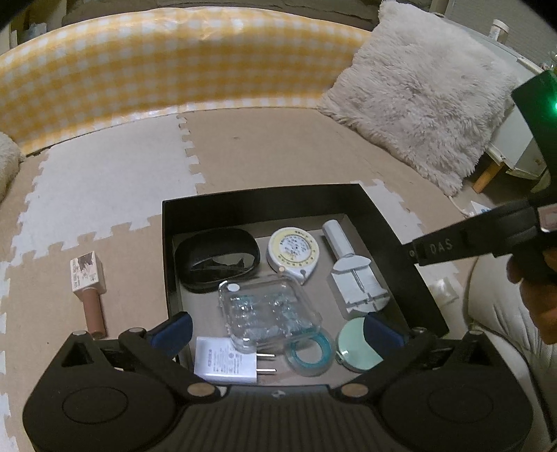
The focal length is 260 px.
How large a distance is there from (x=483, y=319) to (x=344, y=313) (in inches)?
7.14

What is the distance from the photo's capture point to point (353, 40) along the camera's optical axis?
40.1 cm

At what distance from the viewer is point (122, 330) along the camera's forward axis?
19.5 centimetres

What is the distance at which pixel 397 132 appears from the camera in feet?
1.394

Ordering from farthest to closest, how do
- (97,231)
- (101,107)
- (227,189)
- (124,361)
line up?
(101,107) > (227,189) > (97,231) > (124,361)

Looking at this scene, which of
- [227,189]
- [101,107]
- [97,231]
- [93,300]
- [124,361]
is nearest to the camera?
[124,361]

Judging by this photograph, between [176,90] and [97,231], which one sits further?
[176,90]

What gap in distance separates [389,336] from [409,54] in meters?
0.527

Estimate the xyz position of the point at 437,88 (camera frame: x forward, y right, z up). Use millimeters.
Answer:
(337, 295, 306)

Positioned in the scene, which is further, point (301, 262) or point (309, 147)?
point (309, 147)

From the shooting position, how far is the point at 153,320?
207 mm

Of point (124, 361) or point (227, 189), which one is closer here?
point (124, 361)

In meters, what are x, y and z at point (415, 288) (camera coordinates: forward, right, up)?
(0.203, 0.120, -0.030)

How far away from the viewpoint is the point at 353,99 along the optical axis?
17.78 inches

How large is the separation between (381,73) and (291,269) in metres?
0.448

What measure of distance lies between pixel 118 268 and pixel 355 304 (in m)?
0.236

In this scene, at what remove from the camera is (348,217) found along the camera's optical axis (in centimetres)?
28.3

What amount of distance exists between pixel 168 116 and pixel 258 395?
52.2 cm

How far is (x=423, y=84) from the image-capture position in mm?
349

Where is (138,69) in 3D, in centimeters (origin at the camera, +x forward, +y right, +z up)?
(31.3, -24.0, 31.8)

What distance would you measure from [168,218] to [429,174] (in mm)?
468

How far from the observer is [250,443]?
43 mm

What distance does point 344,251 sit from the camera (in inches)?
10.03
